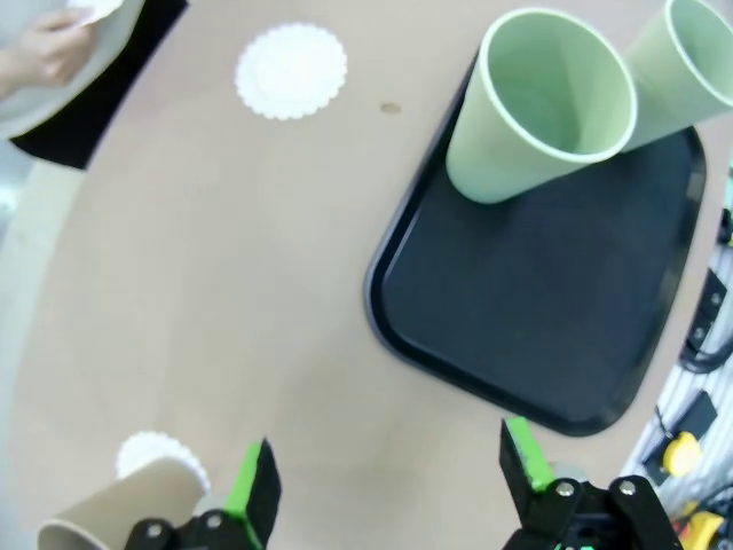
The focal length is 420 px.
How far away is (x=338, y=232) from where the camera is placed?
32.9 centimetres

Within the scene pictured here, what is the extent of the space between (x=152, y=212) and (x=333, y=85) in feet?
0.63

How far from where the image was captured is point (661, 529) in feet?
0.21

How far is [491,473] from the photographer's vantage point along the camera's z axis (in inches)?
12.88

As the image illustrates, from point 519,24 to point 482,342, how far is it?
235 mm

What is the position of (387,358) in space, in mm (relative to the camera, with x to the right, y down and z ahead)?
(18, 60, 329)

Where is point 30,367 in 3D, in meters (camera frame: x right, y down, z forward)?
(-0.356, 0.090, 0.334)

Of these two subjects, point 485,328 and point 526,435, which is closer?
point 526,435

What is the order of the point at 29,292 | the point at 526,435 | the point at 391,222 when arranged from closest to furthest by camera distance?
the point at 526,435 → the point at 391,222 → the point at 29,292

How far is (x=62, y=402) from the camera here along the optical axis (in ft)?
1.09

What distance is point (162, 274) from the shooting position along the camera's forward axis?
331mm

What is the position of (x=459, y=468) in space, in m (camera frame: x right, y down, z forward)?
(0.081, 0.159, 0.328)

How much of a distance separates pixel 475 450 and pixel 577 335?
0.432ft

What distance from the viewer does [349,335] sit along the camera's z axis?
0.33m

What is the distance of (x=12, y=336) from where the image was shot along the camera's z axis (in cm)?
116.5

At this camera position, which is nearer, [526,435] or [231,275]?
[526,435]

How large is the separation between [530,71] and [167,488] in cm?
39.9

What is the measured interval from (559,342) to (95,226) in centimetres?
43.0

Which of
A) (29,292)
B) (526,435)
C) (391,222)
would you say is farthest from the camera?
(29,292)

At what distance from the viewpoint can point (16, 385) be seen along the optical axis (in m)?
0.33

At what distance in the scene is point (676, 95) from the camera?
19.7cm

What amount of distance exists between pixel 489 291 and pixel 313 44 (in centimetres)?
26.5
